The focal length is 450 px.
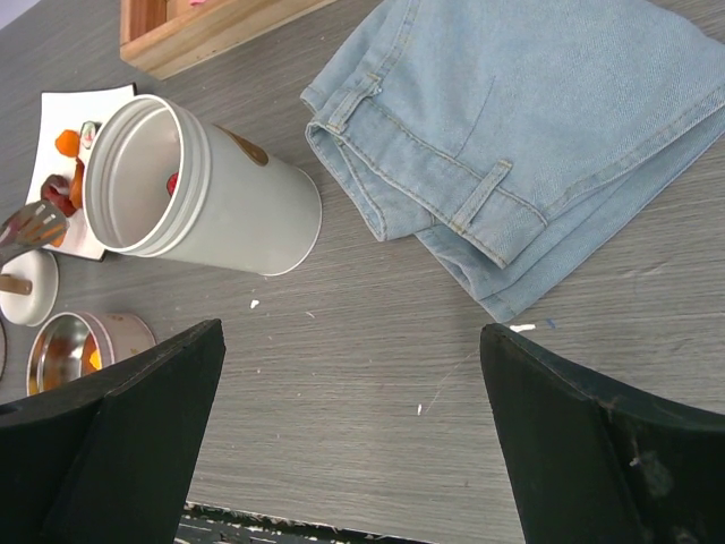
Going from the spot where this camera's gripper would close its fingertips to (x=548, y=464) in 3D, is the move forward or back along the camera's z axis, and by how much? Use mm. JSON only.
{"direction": "back", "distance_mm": 53}

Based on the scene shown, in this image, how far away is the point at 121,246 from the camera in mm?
306

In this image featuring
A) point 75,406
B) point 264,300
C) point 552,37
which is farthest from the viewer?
point 264,300

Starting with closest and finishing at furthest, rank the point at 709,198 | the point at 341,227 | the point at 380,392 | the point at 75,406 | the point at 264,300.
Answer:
the point at 75,406, the point at 709,198, the point at 380,392, the point at 341,227, the point at 264,300

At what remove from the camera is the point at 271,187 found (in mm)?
334

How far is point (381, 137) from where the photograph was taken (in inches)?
13.22

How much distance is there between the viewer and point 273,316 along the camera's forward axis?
0.411 meters

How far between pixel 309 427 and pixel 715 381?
287mm

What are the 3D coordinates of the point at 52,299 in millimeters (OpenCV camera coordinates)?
(-402, 30, 583)

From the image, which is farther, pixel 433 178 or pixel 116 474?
pixel 433 178

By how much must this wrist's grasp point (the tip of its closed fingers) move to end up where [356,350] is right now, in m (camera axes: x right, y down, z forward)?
(0.002, 0.043, 0.219)

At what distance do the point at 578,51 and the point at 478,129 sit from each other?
7.7cm

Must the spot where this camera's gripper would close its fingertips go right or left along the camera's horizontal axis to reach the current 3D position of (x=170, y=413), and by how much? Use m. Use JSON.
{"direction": "left", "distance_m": 0.043}

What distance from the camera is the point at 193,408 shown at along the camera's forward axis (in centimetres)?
12.3

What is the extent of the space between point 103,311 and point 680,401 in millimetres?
567

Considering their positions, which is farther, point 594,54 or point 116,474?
point 594,54

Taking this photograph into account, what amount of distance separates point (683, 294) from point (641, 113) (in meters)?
0.111

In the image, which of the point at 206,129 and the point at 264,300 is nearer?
the point at 206,129

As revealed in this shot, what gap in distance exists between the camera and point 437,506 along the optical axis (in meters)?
0.324

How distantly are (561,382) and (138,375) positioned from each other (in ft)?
0.293

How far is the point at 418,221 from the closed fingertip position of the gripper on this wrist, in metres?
0.190

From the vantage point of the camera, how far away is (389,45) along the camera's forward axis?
0.348 m

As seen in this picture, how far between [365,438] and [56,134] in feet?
1.882

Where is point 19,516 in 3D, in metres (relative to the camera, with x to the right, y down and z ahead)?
(-0.049, 0.035, 0.064)

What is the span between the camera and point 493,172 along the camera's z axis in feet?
1.007

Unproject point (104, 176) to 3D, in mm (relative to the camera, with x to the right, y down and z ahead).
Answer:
(-185, -74, 324)

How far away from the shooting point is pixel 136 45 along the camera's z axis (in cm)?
46.5
